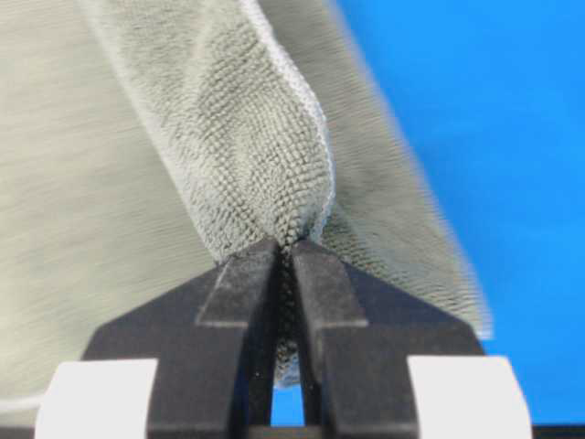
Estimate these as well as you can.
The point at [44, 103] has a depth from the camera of 280 mm.
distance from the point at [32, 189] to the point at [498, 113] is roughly 228 mm
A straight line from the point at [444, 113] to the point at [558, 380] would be 135 mm long.
